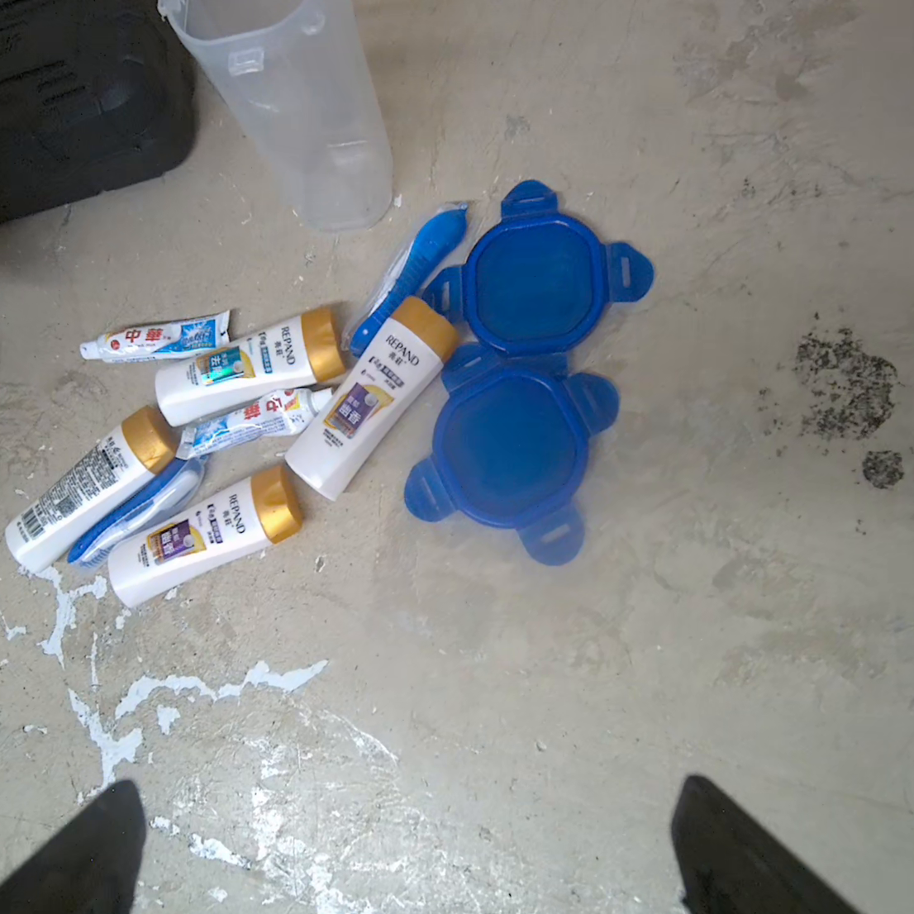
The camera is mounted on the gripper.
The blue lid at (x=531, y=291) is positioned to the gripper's right.
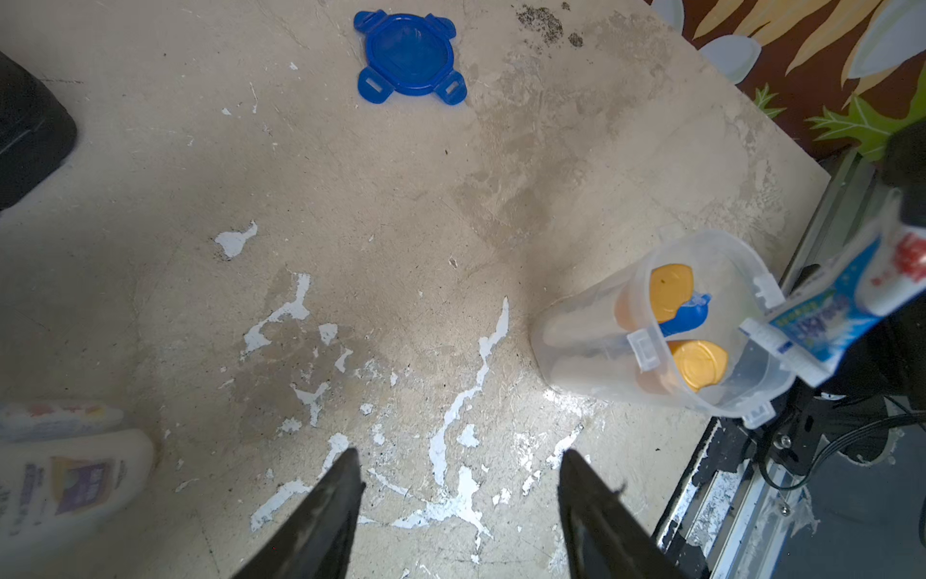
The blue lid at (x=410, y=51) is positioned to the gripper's left.
